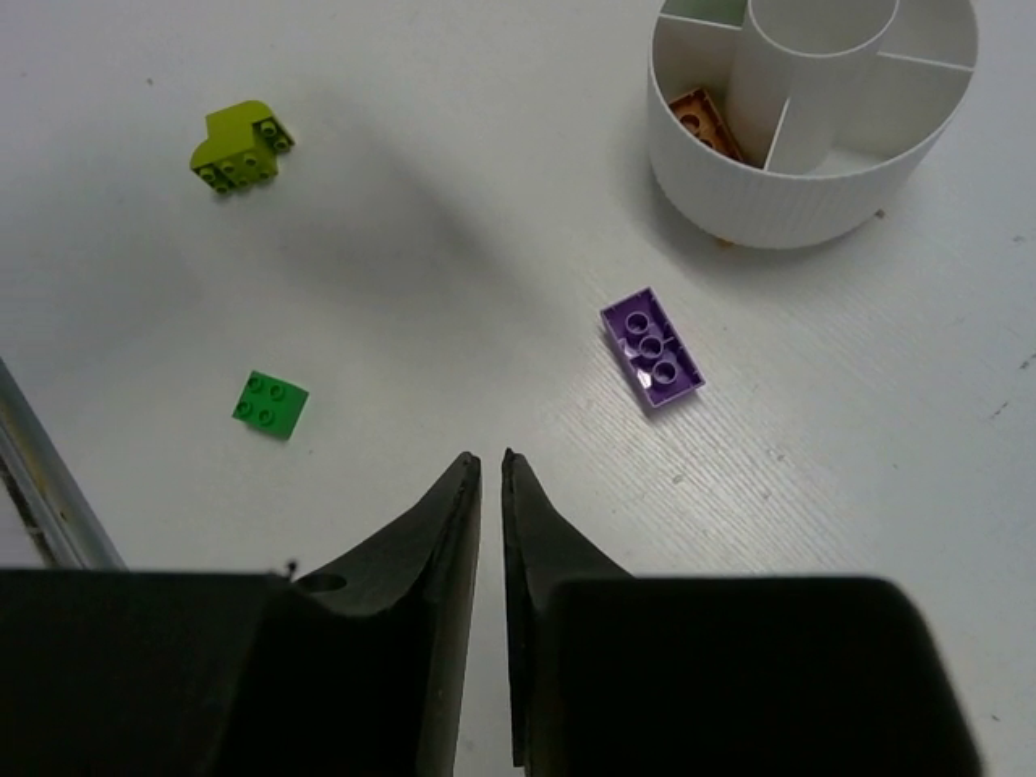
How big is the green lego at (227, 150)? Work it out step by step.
Real size: about 6.7 cm
Edges: (191, 163), (286, 130)
Size in pixels = sqrt((286 - 191)^2 + (163 - 130)^2) = 101 px
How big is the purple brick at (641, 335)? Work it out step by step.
Real size: about 6.3 cm
Edges: (621, 301), (678, 397)
Size in pixels = sqrt((678 - 621)^2 + (397 - 301)^2) = 112 px
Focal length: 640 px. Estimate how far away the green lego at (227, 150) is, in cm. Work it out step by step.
Distance from the camera = focal length * real size / size in pixels = 640 * 6.7 / 101 = 42.5 cm
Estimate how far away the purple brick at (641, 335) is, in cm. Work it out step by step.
Distance from the camera = focal length * real size / size in pixels = 640 * 6.3 / 112 = 36.0 cm
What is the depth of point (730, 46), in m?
0.32
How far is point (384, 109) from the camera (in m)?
0.45
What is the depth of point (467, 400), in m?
0.38
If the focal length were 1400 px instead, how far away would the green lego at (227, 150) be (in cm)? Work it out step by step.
Distance from the camera = focal length * real size / size in pixels = 1400 * 6.7 / 101 = 92.9 cm
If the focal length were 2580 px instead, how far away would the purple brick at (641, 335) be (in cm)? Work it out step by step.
Distance from the camera = focal length * real size / size in pixels = 2580 * 6.3 / 112 = 145.1 cm
